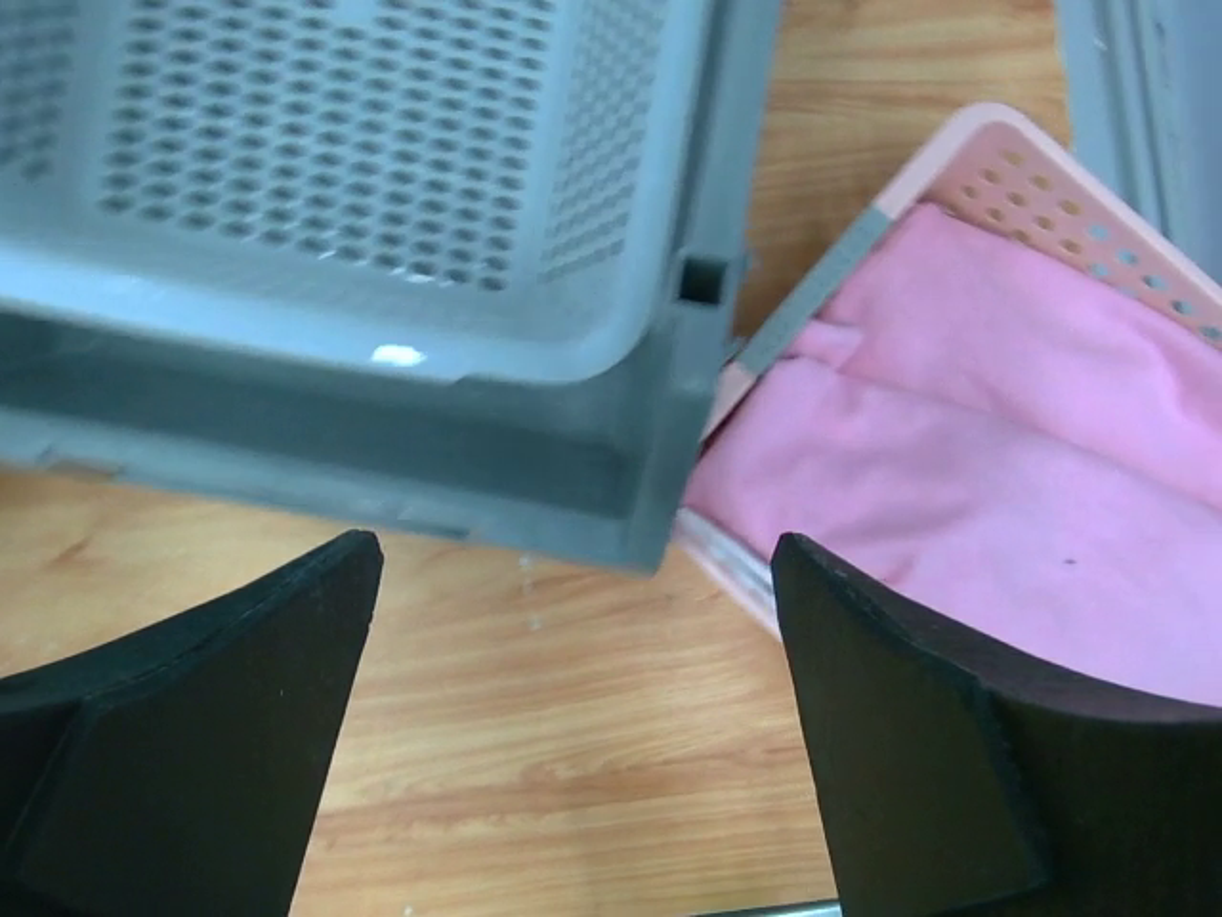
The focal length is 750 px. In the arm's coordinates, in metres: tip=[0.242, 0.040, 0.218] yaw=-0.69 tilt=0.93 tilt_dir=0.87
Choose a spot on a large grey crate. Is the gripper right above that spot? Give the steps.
Large grey crate: pixel (344, 436)
Going straight down, the gripper lands at: (582, 529)
Gap right in the image ≈ -0.104 m
Gap up in the image ≈ 0.038 m
Image right, in the arm's axes = (cos(yaw), sin(yaw)) = (cos(-0.69), sin(-0.69)) = (0.771, -0.637)
Image up, in the arm's axes = (-sin(yaw), cos(yaw)) = (0.637, 0.771)
Move = gap right × image right + gap up × image up = -0.104 × (0.771, -0.637) + 0.038 × (0.637, 0.771) = (-0.056, 0.096) m
Goal = tip + move = (0.242, 0.040) + (-0.056, 0.096) = (0.186, 0.136) m
Length of the move = √((-0.056)² + 0.096²) = 0.111 m
Lined up (within 0.02 m)? 0.111 ≥ 0.02, so no
